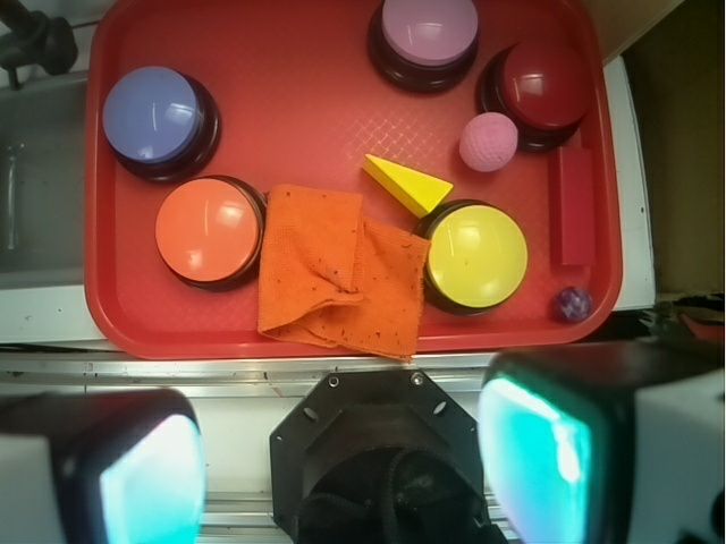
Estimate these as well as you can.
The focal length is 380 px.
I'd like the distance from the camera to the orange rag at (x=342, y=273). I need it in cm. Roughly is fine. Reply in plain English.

The estimated depth of the orange rag at (x=342, y=273) from the camera is 24 cm.

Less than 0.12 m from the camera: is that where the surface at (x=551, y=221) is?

no

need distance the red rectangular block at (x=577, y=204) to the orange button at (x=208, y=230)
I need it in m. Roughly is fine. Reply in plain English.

Going straight from the red rectangular block at (x=577, y=204) to the orange button at (x=208, y=230) covers 0.26 m.

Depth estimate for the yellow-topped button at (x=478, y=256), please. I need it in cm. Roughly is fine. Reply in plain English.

From the viewpoint of this photo, the yellow-topped button at (x=478, y=256) is 24 cm away.

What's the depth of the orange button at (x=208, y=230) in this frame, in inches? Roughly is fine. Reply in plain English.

The depth of the orange button at (x=208, y=230) is 9 in.

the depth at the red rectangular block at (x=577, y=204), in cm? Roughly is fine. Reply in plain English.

The red rectangular block at (x=577, y=204) is at a depth of 27 cm.

